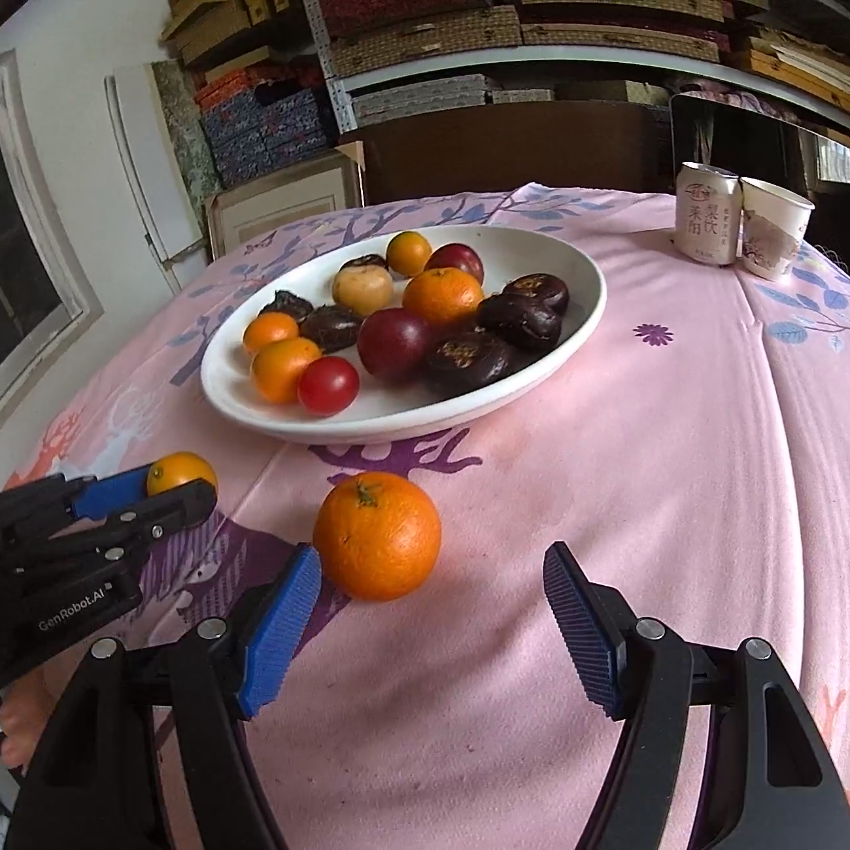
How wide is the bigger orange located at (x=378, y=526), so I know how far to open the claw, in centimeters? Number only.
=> 4.2
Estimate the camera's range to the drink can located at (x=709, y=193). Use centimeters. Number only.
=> 22.7
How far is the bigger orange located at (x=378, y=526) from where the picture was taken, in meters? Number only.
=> 0.123
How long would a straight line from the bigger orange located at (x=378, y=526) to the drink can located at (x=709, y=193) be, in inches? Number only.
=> 14.0
